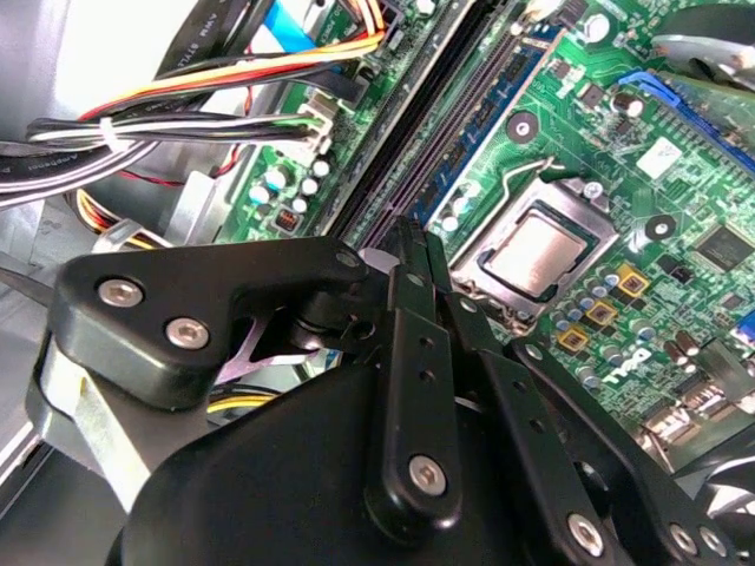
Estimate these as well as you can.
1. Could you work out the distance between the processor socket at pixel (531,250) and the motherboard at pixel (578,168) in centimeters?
3.7
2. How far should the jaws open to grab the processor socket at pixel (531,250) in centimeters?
5.6
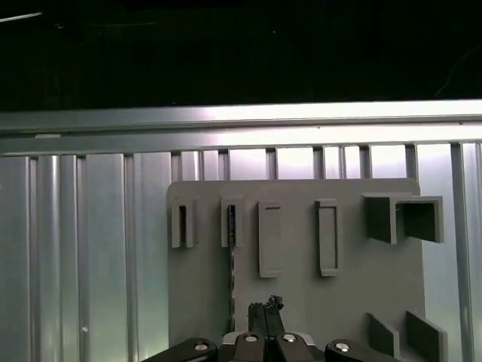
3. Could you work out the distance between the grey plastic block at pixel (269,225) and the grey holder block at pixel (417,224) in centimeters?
11.4
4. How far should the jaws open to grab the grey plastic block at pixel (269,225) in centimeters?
1.8
